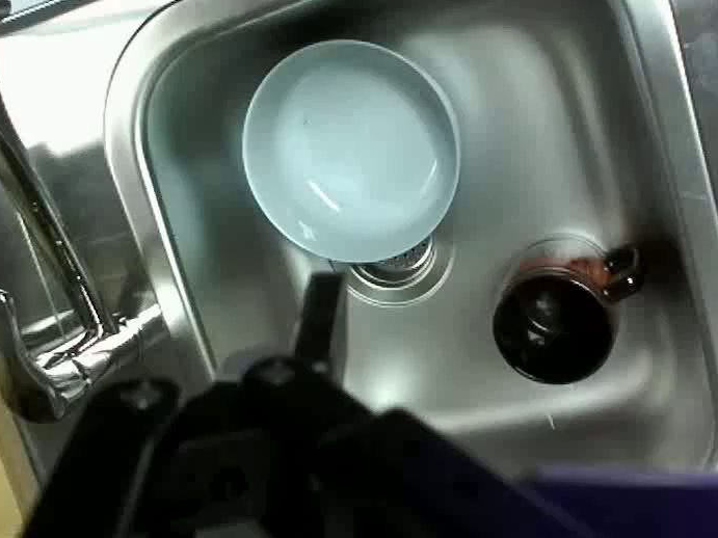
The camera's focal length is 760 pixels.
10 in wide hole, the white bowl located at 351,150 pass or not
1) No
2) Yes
2) Yes
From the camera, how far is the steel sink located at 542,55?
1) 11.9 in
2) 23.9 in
2) 23.9 in
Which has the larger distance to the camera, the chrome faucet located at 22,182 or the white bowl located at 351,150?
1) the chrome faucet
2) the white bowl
2) the white bowl
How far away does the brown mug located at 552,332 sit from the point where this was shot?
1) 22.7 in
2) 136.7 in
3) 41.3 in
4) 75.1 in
1) 22.7 in
